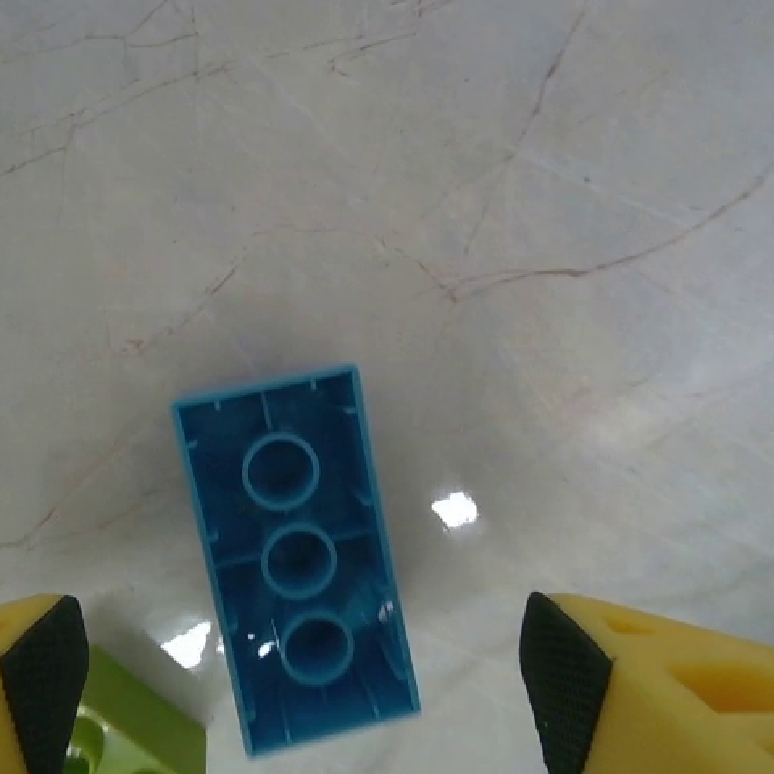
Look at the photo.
With the camera held level facing north, which way from centre lies the green lego at [126, 732], east or west?
Answer:
west
Suppose the green lego at [126, 732] is dragged straight away from the blue brick at [281, 474]. Which way does it move in the camera's view, left or right?
Answer:
left
